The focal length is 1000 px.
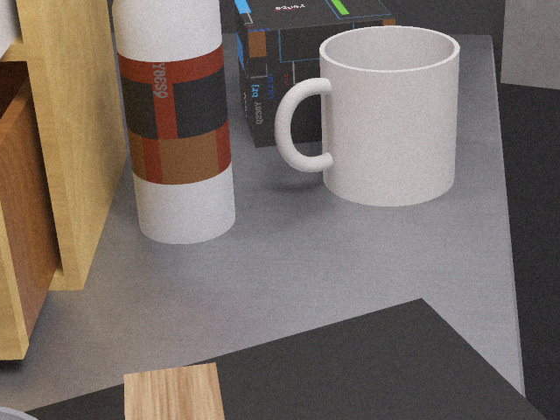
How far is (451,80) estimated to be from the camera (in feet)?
1.990

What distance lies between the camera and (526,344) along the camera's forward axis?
2.019 metres

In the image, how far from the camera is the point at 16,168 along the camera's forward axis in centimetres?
49.2

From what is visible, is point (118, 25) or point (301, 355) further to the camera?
point (118, 25)

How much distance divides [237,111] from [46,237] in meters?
0.267

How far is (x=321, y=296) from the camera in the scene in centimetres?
54.1

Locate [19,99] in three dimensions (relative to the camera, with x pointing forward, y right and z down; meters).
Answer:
(0.518, -0.135, -0.057)

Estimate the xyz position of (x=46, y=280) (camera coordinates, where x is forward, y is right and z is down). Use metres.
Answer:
(0.541, -0.126, 0.038)

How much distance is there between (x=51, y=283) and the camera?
21.92 inches

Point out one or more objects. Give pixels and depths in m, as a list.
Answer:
- mug (381, 115): 0.599 m

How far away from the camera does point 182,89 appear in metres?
0.552

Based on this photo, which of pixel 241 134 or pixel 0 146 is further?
pixel 241 134

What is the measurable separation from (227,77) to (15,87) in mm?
264

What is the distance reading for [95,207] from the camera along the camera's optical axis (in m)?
0.602

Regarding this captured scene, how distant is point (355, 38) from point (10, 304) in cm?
30.3

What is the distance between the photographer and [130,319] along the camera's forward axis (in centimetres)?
53.0

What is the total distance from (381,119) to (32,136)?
0.206 metres
